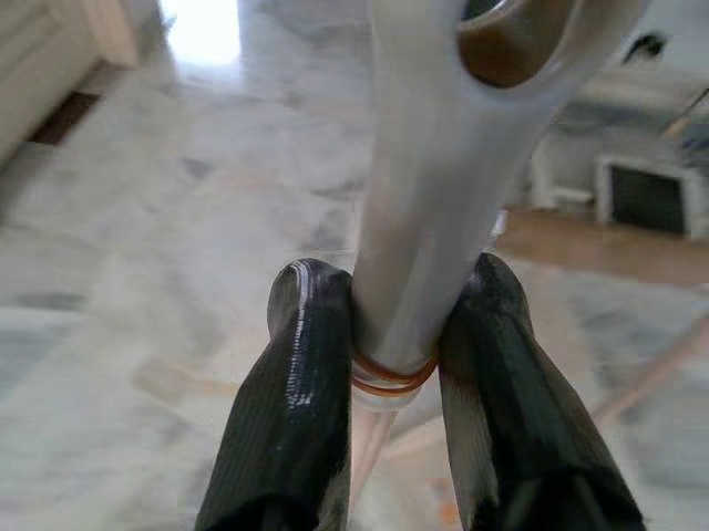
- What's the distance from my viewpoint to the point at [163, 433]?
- 77.2 cm
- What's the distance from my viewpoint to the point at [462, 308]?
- 7.7 cm
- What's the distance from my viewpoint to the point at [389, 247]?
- 7.3 cm
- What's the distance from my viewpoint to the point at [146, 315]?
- 86.0 cm
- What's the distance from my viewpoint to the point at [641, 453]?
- 81.6 cm
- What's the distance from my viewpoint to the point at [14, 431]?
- 78.0 cm
